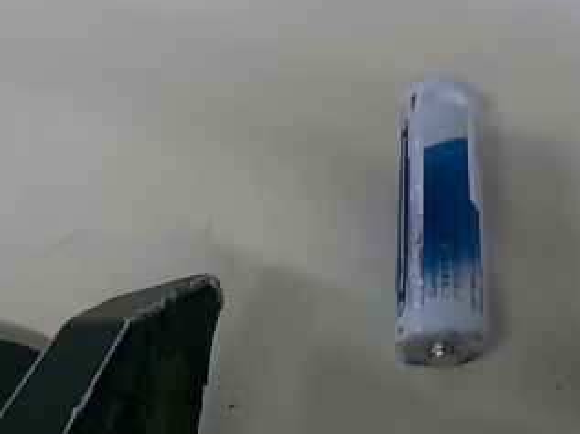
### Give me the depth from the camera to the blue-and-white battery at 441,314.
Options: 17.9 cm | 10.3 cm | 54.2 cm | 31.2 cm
10.3 cm

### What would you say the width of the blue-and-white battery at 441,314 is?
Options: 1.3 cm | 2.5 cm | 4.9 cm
1.3 cm

